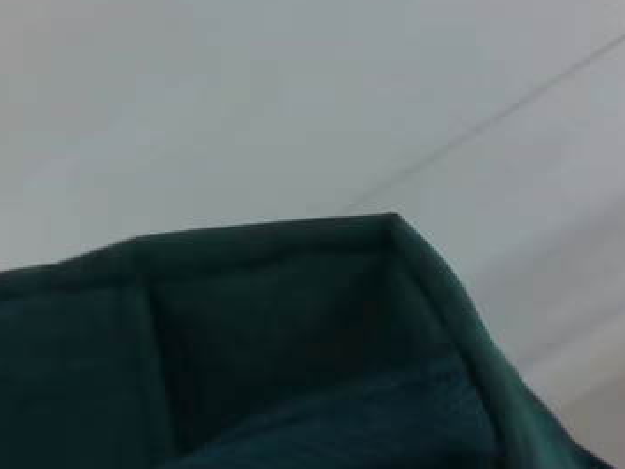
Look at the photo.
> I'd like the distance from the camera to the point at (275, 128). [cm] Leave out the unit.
59.1
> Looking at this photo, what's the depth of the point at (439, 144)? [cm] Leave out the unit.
70.5
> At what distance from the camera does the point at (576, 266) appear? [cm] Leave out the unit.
108.5
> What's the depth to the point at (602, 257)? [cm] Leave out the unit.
110.3
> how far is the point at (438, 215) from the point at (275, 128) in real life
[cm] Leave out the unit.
24.8
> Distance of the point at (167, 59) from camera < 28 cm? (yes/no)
no
